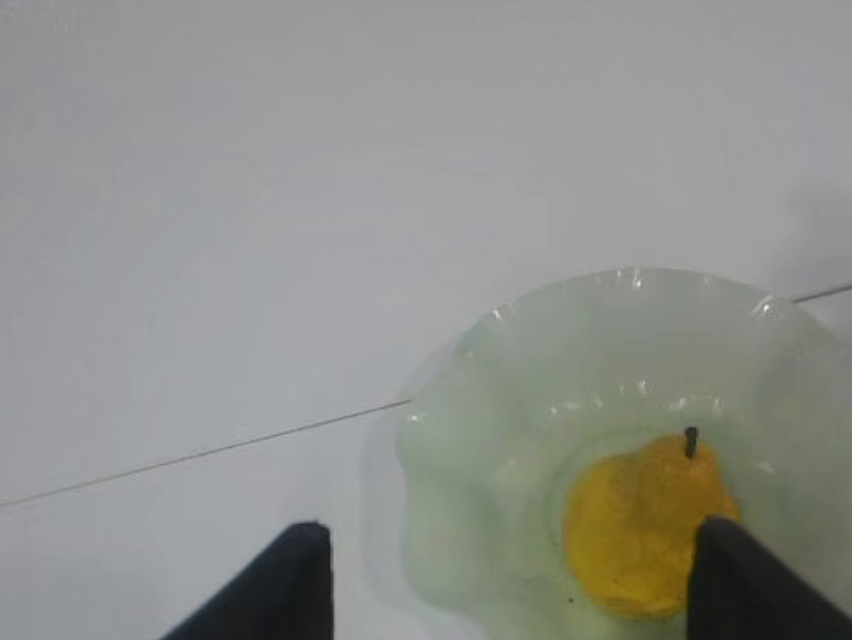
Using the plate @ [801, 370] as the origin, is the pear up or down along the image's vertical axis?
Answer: Down.
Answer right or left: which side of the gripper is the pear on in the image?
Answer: Right.
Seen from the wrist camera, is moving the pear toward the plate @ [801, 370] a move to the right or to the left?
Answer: Right.
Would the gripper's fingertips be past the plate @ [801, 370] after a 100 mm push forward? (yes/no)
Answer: No.
